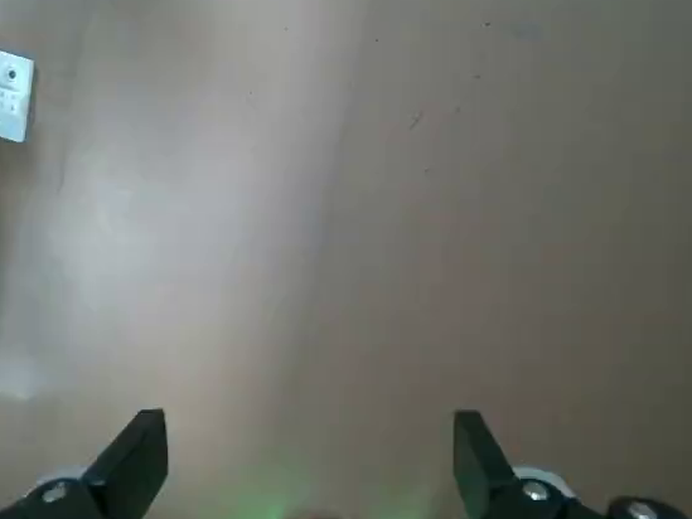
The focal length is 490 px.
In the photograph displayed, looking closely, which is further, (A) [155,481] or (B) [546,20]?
(B) [546,20]

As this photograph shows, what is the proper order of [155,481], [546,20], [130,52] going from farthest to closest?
[130,52], [546,20], [155,481]

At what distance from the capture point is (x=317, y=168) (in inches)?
22.50

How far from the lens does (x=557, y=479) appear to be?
0.636m

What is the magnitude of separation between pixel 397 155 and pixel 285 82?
15.4cm

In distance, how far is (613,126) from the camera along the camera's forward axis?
53.9cm

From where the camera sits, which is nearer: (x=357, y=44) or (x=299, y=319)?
(x=357, y=44)

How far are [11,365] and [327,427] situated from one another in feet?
1.420

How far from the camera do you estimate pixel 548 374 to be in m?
0.607

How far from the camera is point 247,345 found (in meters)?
0.625

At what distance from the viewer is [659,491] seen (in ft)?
2.069

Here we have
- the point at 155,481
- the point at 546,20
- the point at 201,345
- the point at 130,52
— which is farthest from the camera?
the point at 201,345

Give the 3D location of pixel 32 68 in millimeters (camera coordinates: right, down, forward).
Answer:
(-375, -228, 567)

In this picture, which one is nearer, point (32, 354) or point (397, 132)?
point (397, 132)

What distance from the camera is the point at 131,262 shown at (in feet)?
2.007

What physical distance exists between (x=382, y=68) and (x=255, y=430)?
0.482 meters

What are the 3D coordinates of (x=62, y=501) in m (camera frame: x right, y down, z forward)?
(-0.055, 0.047, 0.094)

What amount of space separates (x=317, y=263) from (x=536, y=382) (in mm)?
309

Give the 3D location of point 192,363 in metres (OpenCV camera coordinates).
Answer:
(-0.200, 0.135, 0.635)

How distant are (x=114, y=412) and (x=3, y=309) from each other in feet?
0.654

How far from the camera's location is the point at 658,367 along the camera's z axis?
595 millimetres

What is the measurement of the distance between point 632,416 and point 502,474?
61.5 centimetres

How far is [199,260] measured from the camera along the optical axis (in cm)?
60.5
